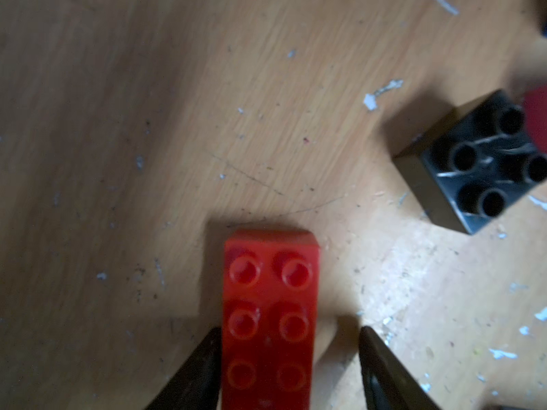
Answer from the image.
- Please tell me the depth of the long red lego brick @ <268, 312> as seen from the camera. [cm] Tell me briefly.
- Somewhere near 7.4 cm.
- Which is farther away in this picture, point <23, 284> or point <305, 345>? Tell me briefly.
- Point <23, 284> is deeper.
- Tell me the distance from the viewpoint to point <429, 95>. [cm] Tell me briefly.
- Approximately 8.5 cm.
